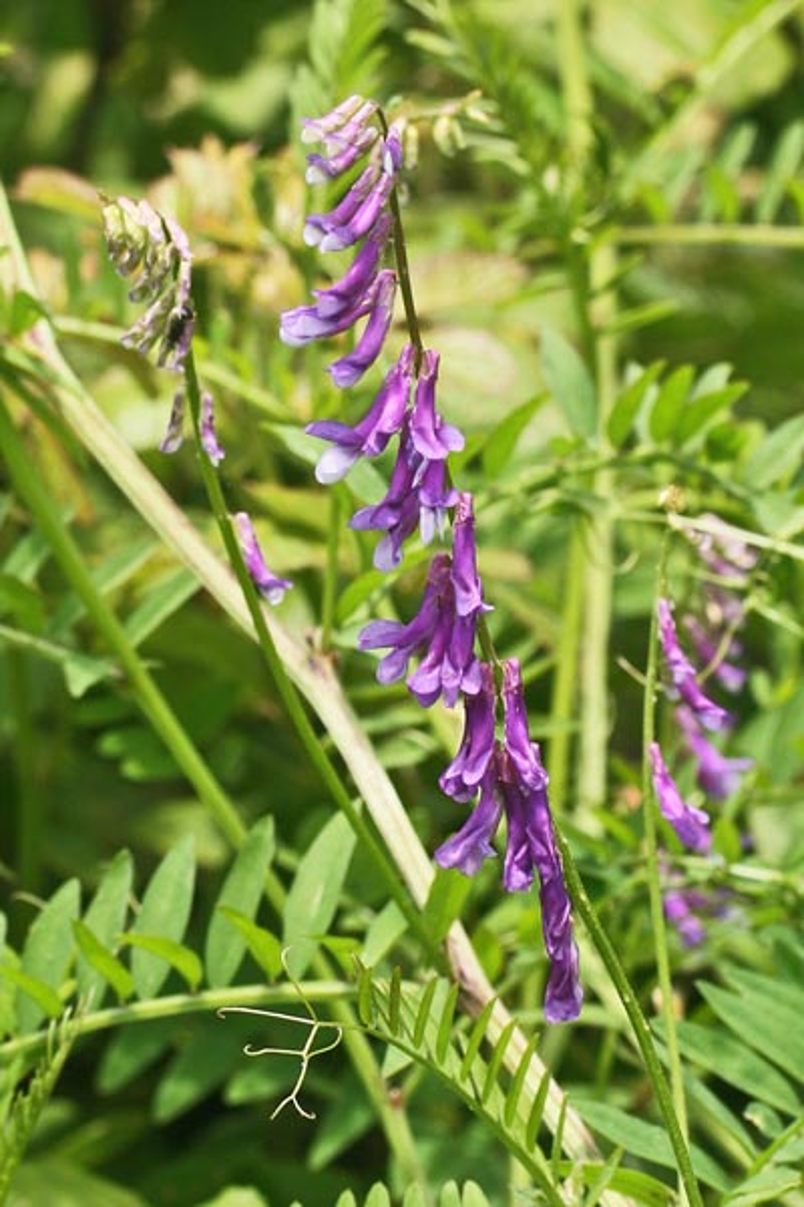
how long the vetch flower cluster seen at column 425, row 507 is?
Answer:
It's about 103 millimeters long.
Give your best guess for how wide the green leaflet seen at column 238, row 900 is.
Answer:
It measures about 5 millimeters.
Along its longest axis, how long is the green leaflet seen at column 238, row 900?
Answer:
I'd guess 24 millimeters.
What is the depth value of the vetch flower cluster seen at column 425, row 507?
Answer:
It's roughly 318 millimeters from the lens.
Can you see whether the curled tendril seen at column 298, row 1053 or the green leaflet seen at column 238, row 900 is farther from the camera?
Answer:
The green leaflet, it's more distant.
